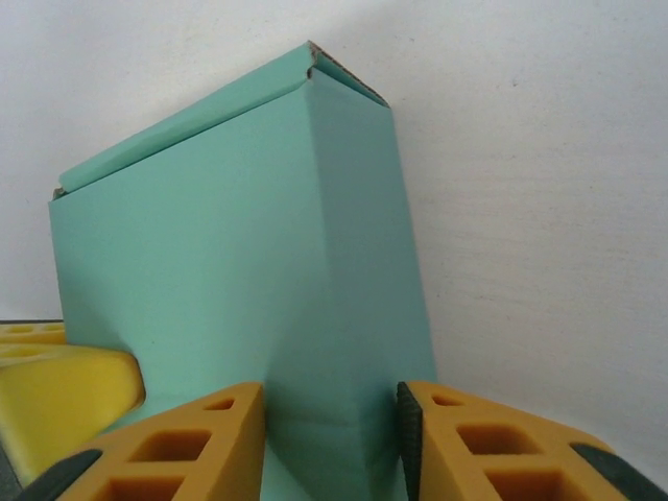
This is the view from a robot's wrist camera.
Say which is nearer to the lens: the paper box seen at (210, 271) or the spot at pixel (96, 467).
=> I'd say the spot at pixel (96, 467).
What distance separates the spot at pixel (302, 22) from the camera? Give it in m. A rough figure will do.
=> The camera is 0.13 meters from the spot at pixel (302, 22).
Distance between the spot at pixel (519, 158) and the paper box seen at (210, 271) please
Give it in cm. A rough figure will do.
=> Around 8 centimeters, point to point.
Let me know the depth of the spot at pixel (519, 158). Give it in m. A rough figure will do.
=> Depth: 0.10 meters.
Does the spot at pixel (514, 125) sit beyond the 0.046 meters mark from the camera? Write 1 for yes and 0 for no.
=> 1
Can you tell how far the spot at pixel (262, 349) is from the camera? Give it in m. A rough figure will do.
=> The spot at pixel (262, 349) sits about 0.09 meters away.
